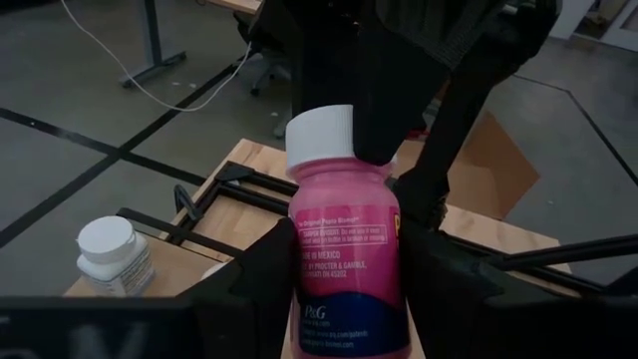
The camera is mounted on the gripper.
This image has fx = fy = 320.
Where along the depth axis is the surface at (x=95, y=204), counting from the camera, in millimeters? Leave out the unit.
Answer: 1582
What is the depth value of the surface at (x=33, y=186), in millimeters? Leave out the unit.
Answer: 1596
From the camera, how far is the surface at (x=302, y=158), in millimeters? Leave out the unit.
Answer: 99
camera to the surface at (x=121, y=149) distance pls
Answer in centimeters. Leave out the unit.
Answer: 191.9
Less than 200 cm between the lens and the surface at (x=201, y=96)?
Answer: no
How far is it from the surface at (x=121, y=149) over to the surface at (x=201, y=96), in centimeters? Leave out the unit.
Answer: 81.9
